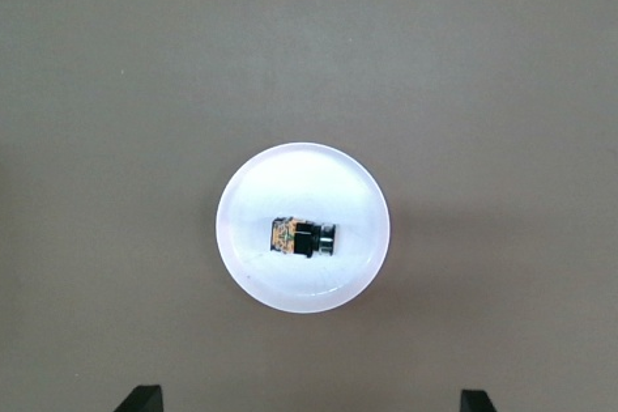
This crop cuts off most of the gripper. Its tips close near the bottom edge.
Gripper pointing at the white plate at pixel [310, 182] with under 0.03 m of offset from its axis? No
